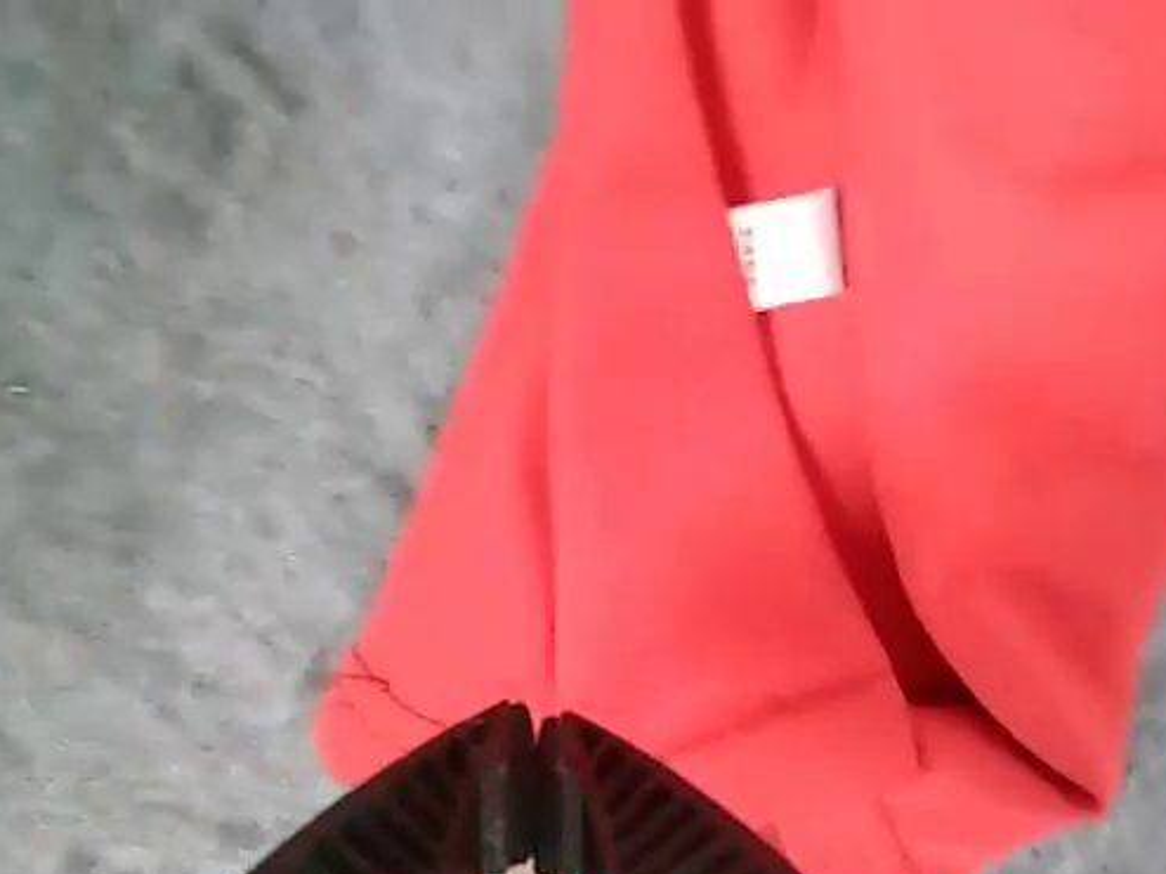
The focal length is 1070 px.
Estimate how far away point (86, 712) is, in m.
0.20
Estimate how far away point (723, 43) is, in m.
0.16
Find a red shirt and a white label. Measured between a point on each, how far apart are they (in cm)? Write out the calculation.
Red shirt: at (855, 473), depth ≈ 18.3 cm
White label: at (789, 246), depth ≈ 17.0 cm
Difference in the image plane ≈ 3.8 cm
Depth difference = 18.3 − 17.0 = 1.3 cm
Total distance = √(difference in the image plane² + depth difference²) = √(3.8² + 1.3²) = 4.0 cm
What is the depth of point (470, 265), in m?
0.17
